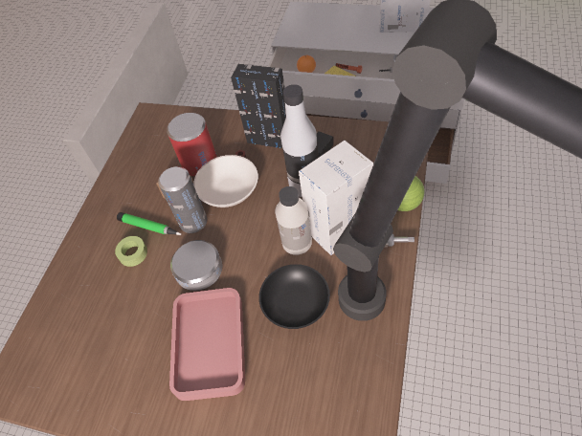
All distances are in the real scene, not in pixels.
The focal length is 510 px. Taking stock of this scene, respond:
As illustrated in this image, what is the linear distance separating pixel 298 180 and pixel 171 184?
225mm

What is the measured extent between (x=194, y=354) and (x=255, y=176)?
1.138 ft

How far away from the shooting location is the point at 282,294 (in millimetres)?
833

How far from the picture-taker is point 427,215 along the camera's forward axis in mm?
2005

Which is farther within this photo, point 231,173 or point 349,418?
point 231,173

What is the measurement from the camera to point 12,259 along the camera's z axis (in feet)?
6.858

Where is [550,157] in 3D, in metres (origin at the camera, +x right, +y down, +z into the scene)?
(1.054, -0.247, 2.106)

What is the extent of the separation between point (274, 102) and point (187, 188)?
23.4 cm

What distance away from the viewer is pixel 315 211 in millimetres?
808

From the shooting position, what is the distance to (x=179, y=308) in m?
0.833

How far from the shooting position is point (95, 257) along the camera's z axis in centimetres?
91.8

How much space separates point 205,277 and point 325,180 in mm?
261

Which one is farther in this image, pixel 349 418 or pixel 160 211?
pixel 160 211

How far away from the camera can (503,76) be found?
0.370m

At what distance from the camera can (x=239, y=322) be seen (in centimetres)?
79.2

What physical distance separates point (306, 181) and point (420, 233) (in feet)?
4.247

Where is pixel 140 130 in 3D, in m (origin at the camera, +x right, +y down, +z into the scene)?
(-0.332, -0.193, 1.100)

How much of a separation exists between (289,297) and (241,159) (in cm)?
30.2

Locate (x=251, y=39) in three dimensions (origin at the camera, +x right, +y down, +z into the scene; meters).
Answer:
(-0.220, -0.982, 2.779)

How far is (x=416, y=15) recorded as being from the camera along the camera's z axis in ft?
5.801
